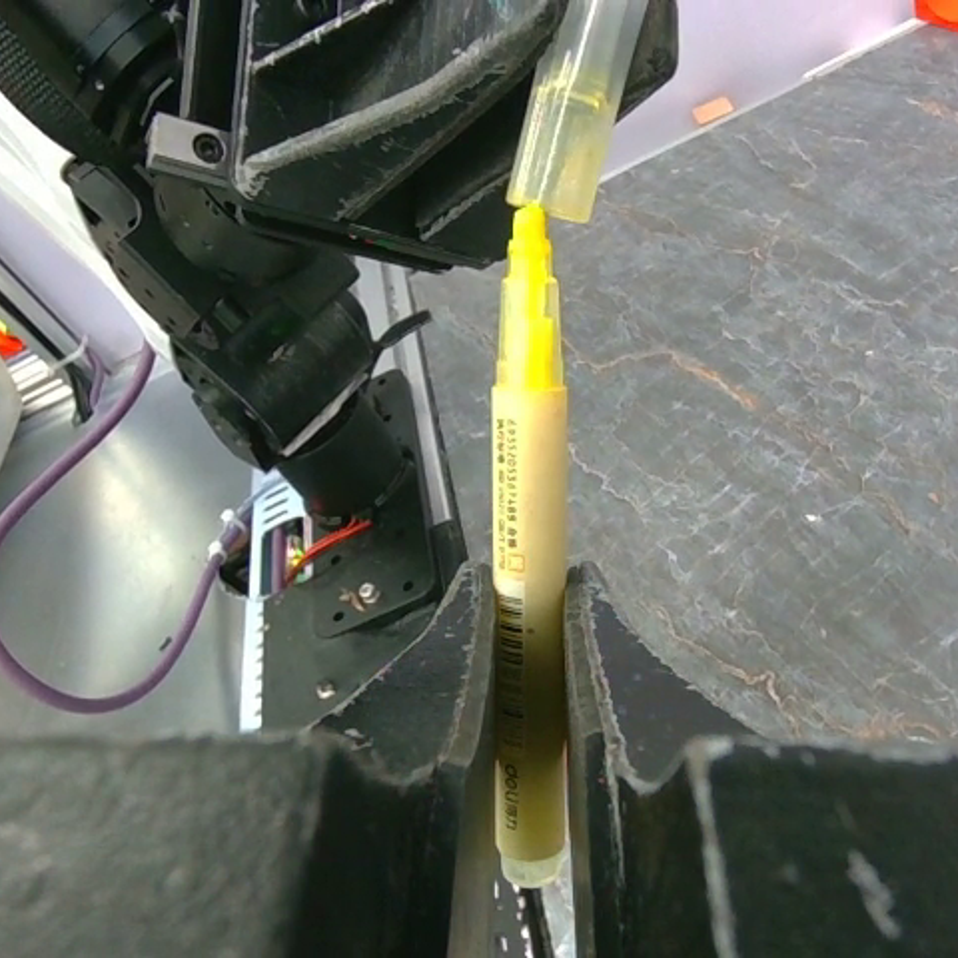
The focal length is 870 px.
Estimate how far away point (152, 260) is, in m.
0.297
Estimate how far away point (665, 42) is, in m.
0.120
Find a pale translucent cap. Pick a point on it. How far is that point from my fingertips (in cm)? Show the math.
Where the fingertips would meet: pixel (535, 579), depth ≈ 15.0 cm
Pale translucent cap: pixel (583, 110), depth ≈ 11.4 cm
Forward = object depth - fingertip depth = 11.4 - 15.0 = -3.6 cm
Right of the fingertips ≈ 0.7 cm
Down from the fingertips ≈ -6.6 cm
Distance = √(forward² + right² + down²) = √((-3.6)² + 0.7² + (-6.6)²) = 7.6 cm
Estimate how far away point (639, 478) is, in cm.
43.8
